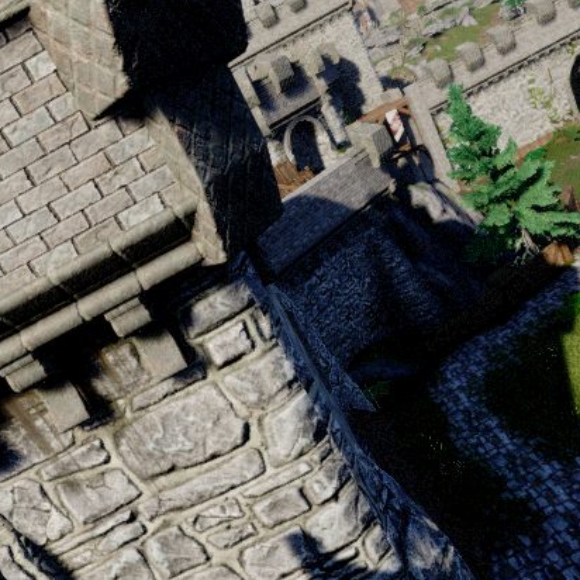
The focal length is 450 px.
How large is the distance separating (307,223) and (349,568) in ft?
58.7

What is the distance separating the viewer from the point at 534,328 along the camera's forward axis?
2176 centimetres

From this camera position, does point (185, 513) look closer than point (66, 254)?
No

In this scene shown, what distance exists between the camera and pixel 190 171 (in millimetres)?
3059

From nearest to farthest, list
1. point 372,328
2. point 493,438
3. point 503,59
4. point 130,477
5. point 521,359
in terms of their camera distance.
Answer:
point 130,477 → point 493,438 → point 521,359 → point 372,328 → point 503,59

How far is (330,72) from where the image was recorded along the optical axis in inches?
1609

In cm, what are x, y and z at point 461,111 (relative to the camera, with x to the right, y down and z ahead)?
(813, -868, 2211)

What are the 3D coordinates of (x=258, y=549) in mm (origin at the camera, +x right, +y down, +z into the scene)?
(-370, 2687, 5010)

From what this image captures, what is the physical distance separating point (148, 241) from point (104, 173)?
1.93 ft

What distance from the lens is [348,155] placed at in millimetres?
24103

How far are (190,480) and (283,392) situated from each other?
129 cm

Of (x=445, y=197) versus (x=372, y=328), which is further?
(x=445, y=197)

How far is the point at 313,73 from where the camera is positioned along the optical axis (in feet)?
88.2

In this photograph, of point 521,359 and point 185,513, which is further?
point 521,359

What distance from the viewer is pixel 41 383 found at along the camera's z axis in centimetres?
372

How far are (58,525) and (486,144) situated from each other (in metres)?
23.5

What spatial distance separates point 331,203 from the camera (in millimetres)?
22923

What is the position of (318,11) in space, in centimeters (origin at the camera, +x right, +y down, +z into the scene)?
(271, -2686, 4154)

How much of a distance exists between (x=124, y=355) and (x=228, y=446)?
4.55ft

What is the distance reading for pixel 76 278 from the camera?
3270 mm

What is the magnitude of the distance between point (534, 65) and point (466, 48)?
7.06 metres

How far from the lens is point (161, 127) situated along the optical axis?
2.96 meters

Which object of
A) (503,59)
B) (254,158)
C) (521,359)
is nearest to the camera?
(254,158)
